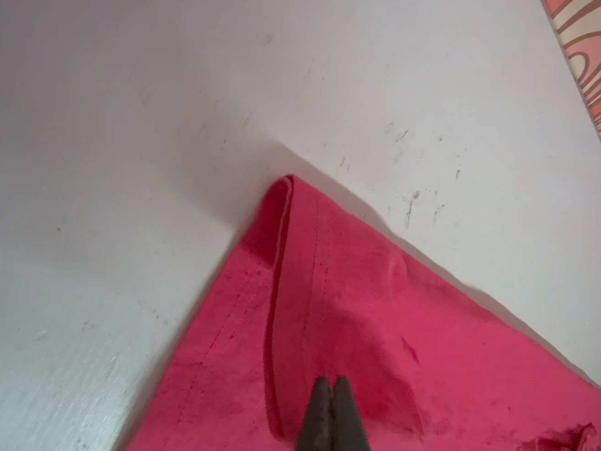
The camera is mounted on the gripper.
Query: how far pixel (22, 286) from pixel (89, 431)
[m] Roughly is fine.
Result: 0.06 m.
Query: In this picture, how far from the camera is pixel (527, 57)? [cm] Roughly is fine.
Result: 24 cm.
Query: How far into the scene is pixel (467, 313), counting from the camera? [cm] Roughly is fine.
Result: 21 cm.
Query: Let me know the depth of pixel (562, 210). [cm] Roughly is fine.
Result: 29 cm.
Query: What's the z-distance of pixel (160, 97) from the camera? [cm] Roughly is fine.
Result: 13 cm.
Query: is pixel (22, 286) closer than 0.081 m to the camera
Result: No.
